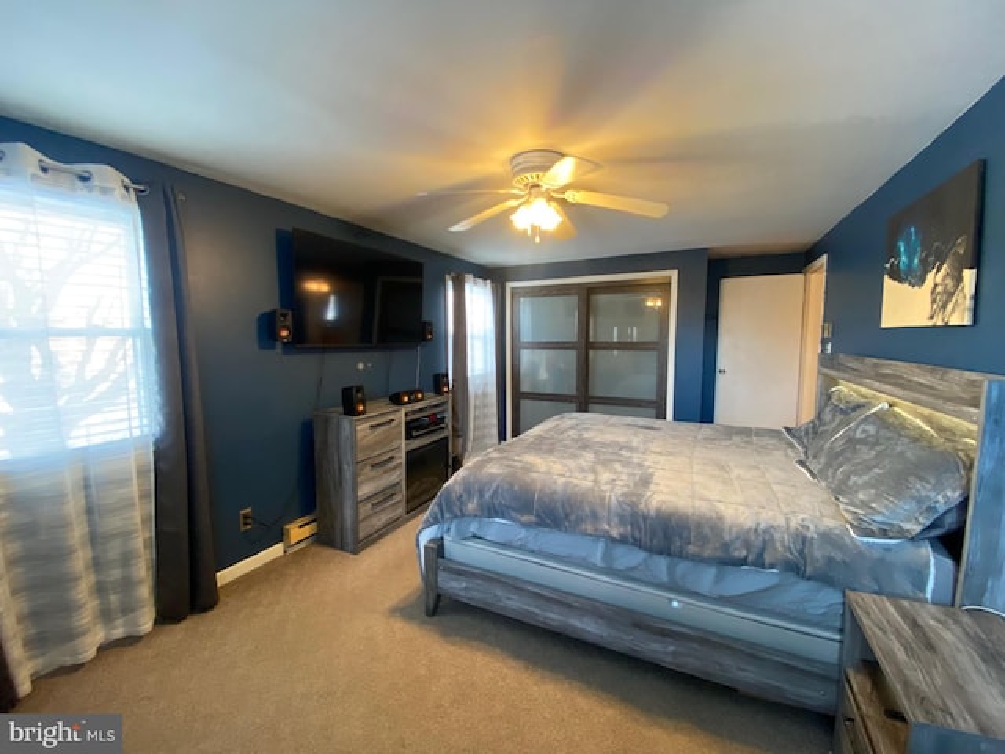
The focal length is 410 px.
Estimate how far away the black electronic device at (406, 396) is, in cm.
329.3
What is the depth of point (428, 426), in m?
3.369
